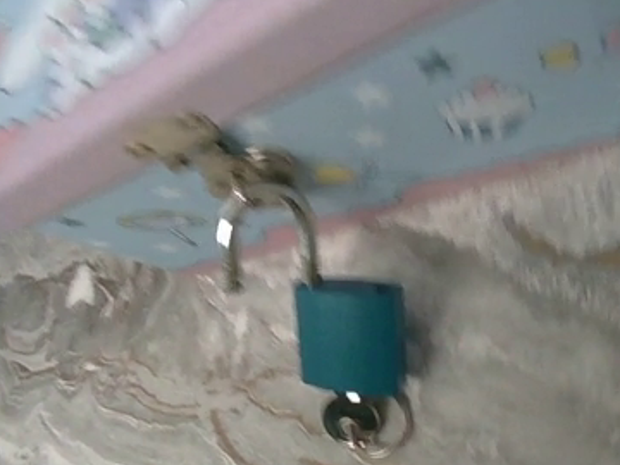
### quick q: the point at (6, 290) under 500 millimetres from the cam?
Yep.

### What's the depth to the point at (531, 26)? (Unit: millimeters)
105 millimetres.

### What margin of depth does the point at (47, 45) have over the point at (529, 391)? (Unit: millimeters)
28 millimetres.

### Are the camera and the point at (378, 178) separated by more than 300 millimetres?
Nope.

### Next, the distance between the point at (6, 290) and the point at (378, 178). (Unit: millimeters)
240 millimetres.

